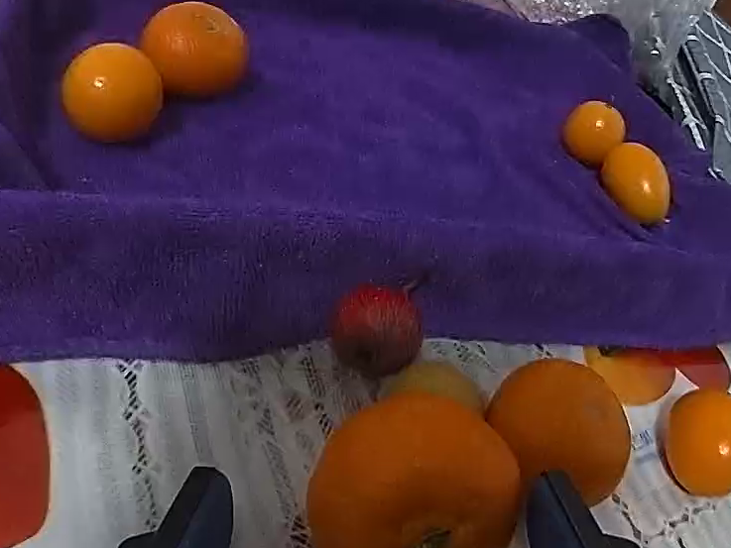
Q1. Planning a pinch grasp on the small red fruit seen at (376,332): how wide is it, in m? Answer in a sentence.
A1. The small red fruit seen at (376,332) measures 0.023 m across.

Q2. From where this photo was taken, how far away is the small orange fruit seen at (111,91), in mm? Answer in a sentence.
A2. The camera sees the small orange fruit seen at (111,91) at a depth of 164 mm.

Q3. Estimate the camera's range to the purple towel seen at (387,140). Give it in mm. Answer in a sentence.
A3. From where the picture was taken, the purple towel seen at (387,140) is about 238 mm away.

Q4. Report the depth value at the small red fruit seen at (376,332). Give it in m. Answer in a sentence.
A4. From the viewpoint of this photo, the small red fruit seen at (376,332) is 0.148 m away.

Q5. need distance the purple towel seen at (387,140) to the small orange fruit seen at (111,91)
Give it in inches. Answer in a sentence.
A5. The Euclidean distance from the purple towel seen at (387,140) to the small orange fruit seen at (111,91) measures 4.4 in.

